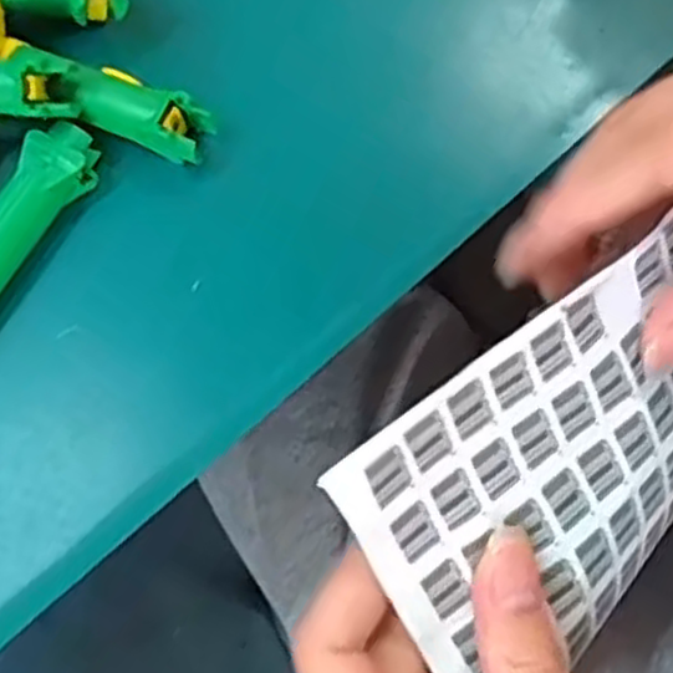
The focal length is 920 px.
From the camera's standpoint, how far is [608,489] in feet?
0.820

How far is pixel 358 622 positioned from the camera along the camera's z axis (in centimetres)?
22.8

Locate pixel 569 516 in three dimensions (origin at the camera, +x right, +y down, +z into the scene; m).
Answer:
(0.062, 0.047, 0.246)

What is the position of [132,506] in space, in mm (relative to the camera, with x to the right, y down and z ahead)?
(-67, 56, 318)

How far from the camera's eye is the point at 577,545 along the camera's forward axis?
247 millimetres

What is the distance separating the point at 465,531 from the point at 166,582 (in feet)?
2.746

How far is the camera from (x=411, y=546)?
23.1 cm

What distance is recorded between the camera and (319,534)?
1.396ft

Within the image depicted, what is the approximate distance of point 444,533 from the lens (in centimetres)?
23.5

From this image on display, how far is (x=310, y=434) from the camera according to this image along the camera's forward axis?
425 millimetres

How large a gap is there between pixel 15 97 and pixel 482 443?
189mm

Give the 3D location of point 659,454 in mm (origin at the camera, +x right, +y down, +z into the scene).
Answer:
(90, 32, 257)

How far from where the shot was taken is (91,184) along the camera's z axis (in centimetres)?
32.4

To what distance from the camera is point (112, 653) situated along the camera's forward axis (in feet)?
3.253
